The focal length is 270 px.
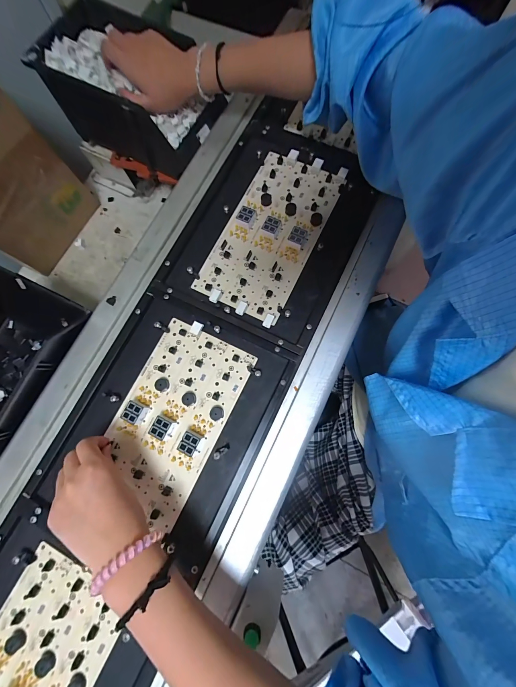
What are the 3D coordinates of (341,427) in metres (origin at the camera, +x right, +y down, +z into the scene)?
(0.166, 0.167, 0.545)

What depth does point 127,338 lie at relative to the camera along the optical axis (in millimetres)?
378

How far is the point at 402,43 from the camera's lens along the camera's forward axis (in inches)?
10.44

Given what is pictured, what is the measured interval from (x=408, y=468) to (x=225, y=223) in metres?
0.393

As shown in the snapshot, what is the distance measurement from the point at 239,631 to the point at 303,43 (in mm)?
675

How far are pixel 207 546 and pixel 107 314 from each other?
1.038 feet

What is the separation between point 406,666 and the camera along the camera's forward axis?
0.210 meters

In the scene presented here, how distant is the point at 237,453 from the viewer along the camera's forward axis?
1.110ft

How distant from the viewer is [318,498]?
0.518 meters

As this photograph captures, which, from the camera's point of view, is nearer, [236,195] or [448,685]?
[448,685]

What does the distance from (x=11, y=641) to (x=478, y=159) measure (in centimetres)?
66.4

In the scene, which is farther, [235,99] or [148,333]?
[235,99]

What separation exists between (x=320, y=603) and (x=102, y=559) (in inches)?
41.53

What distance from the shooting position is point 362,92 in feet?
0.940

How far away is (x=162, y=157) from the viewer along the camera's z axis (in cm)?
45.2

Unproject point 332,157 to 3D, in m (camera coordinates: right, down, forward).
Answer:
(0.115, -0.287, 0.424)

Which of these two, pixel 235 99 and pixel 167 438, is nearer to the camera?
pixel 167 438

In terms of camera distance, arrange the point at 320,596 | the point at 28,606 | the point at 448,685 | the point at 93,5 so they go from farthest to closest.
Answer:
the point at 320,596 > the point at 93,5 > the point at 28,606 > the point at 448,685

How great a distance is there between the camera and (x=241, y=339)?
1.215 feet

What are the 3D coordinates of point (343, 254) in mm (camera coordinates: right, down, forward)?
(121, -126, 388)

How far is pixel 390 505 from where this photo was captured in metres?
0.336

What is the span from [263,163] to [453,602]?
0.549m

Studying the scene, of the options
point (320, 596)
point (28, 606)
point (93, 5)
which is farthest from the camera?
point (320, 596)
